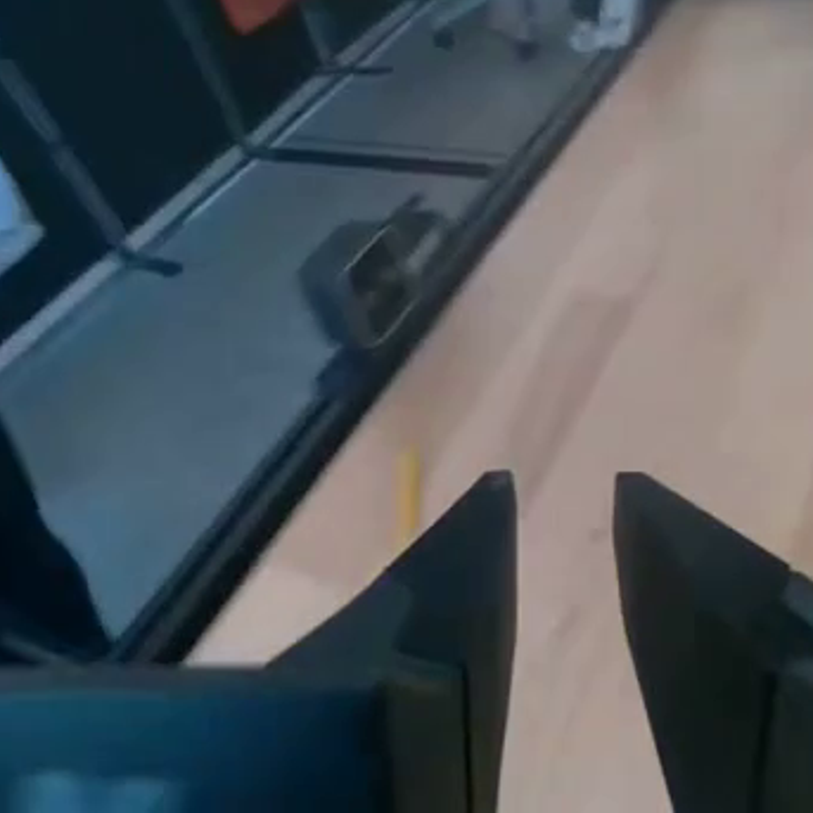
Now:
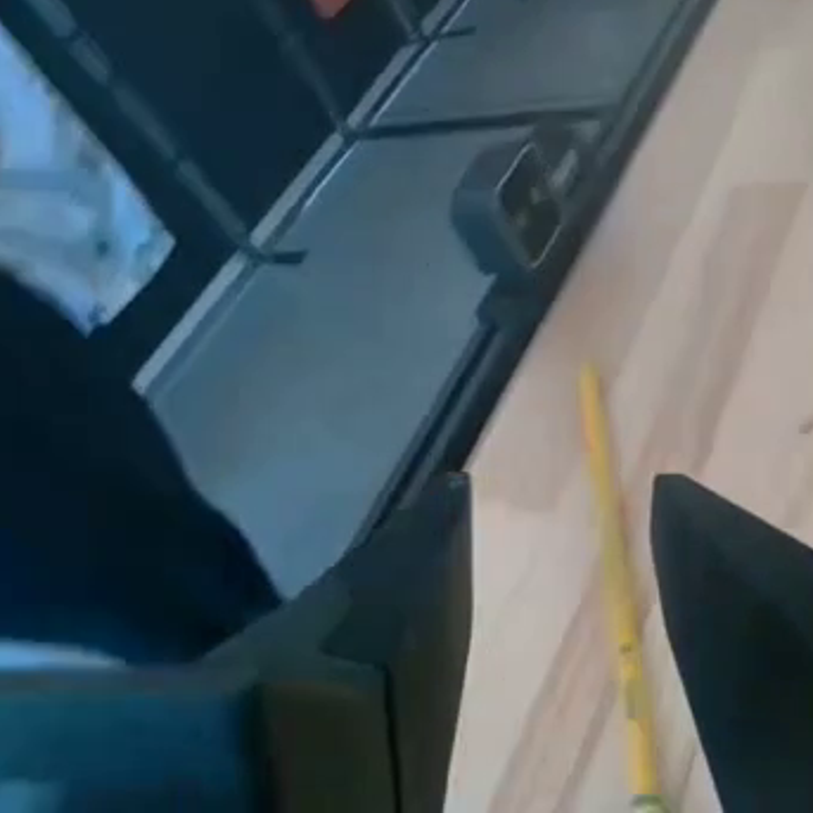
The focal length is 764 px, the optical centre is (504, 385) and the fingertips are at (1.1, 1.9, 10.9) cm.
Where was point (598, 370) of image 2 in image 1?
[420, 456]
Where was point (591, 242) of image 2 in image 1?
[440, 321]
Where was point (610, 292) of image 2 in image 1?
[445, 378]
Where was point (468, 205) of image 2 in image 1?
[317, 278]
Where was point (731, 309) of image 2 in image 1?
[551, 412]
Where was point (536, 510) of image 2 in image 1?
[338, 590]
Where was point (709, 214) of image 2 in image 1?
[549, 314]
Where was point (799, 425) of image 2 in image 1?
[590, 532]
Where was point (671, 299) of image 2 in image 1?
[500, 394]
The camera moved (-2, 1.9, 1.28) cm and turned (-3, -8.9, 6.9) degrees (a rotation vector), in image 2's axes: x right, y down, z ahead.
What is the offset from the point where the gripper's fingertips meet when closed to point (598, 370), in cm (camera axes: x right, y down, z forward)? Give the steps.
Same point in image 1: (420, 456)
Lens distortion: small
Corrected for the turn = (420, 456) rotated by (3, 8.9, -6.9) degrees = (546, 418)
Parallax in x = 546 - 598 = -52 px
Pixels from centre = 546 - 504 = 42 px
Depth = (focal length · move right - pixels from centre · move ahead) / parallax = (764 · (-2) - 42 · 1.28) / (-52) = (-1528 - 53.76) / (-52) = -1581.76 / (-52) = 30.4 cm
Right of the camera = (x - centre x) · depth / focal length = (598 - 504) · 30.4 / 764 = 3.7 cm
Down from the camera = (y - centre y) · depth / focal length = (370 - 385) · 30.4 / 764 = -0.6 cm
Offset = (right, down, depth) - fingertips = (3.7, -0.6, 30.4) - (1.1, 1.9, 10.9) = (2.6, -2.5, 19.5) cm
Between the fingers? no
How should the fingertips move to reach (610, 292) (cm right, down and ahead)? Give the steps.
Same point in image 1: (445, 378)
Lens distortion: small
Corrected for the turn = (445, 378) rotated by (3, 8.9, -6.9) degrees = (561, 338)
Parallax in x = 561 - 610 = -49 px
Pixels from centre = 561 - 504 = 57 px
Depth = (focal length · move right - pixels from centre · move ahead) / parallax = (764 · (-2) - 57 · 1.28) / (-49) = (-1528 - 72.96) / (-49) = -1600.96 / (-49) = 32.7 cm
Right of the camera = (x - centre x) · depth / focal length = (610 - 504) · 32.7 / 764 = 4.5 cm
Down from the camera = (y - centre y) · depth / focal length = (292 - 385) · 32.7 / 764 = -4.0 cm
Offset = (right, down, depth) - fingertips = (4.5, -4.0, 32.7) - (1.1, 1.9, 10.9) = (3.4, -5.9, 21.8) cm
Between the fingers? no
